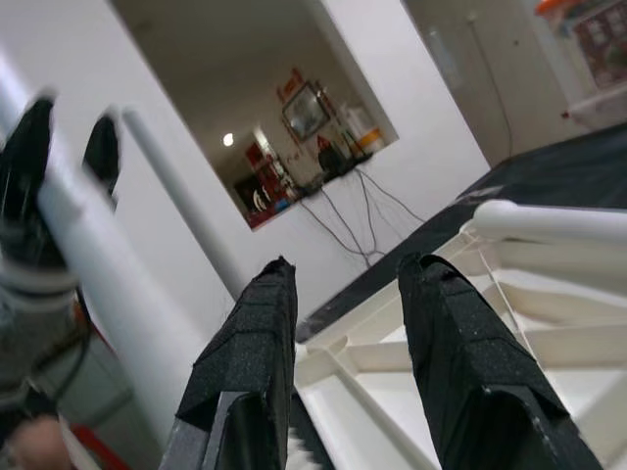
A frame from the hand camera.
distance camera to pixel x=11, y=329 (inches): 12.0
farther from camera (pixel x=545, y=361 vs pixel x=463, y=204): pixel x=463, y=204
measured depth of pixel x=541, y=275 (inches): 14.6
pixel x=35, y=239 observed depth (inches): 10.2
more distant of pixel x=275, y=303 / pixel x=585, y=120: pixel x=585, y=120
